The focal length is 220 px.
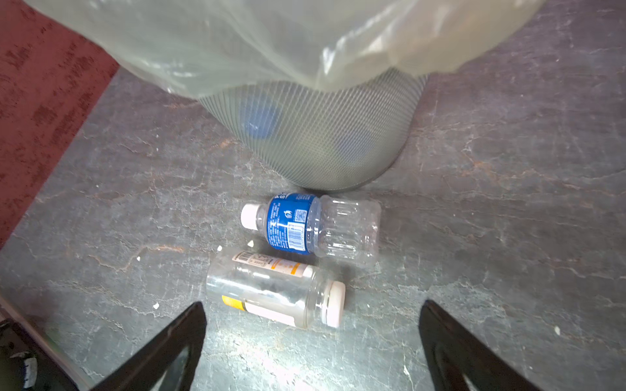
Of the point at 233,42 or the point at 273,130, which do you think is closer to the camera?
the point at 233,42

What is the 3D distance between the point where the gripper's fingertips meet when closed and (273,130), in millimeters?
119

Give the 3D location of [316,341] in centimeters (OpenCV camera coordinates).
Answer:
(0.8, 15.9, 24.6)

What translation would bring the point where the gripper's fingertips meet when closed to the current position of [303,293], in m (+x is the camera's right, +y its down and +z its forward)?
(-0.005, 0.043, 0.119)

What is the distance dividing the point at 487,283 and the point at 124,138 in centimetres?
62.2

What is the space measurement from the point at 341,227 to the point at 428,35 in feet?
0.631

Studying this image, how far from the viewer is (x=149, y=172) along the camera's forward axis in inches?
15.48

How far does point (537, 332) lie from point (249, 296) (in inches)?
10.76

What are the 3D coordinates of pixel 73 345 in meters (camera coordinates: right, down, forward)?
(-0.348, 0.215, 0.324)

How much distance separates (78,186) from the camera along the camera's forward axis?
0.432 metres

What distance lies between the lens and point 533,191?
237mm

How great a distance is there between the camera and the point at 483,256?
0.230 meters

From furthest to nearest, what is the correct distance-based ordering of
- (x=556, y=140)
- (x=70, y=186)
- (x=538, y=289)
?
(x=70, y=186), (x=556, y=140), (x=538, y=289)

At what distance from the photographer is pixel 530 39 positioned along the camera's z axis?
11.39 inches

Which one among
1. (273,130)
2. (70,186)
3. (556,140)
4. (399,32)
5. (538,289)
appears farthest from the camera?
(70,186)

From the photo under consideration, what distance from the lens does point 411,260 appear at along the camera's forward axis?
9.71 inches

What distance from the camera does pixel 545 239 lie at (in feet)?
0.727

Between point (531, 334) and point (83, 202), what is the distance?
67.4cm

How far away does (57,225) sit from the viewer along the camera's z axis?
1.355ft

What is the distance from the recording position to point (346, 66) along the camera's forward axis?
2.75 inches

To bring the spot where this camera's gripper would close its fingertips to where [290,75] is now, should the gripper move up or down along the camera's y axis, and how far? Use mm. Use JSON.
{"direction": "up", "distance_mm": 88}

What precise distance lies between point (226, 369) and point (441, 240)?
286 mm

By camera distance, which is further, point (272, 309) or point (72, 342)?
point (72, 342)

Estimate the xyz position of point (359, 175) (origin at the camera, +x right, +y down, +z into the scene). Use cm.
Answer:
(5.8, -1.6, 25.4)

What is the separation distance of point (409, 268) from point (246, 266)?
0.587ft

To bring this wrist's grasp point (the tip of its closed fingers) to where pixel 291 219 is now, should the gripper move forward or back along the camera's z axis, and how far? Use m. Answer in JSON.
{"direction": "forward", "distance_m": 0.135}

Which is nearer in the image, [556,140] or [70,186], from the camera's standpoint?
[556,140]
